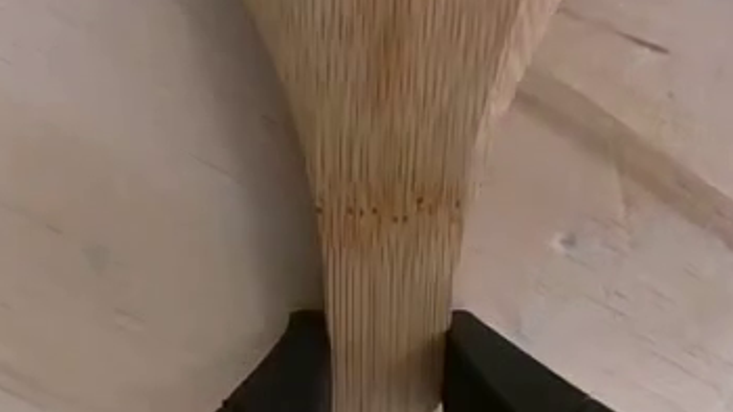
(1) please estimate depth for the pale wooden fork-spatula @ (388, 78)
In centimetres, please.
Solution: 8.2 cm
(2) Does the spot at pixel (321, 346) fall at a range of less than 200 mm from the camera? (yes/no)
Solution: yes
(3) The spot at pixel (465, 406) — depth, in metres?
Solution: 0.084 m
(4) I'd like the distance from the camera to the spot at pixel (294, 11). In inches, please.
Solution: 3.1 in
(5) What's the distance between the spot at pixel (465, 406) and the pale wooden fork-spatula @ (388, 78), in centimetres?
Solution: 4.1 cm
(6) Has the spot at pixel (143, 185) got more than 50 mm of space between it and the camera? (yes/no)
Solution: yes
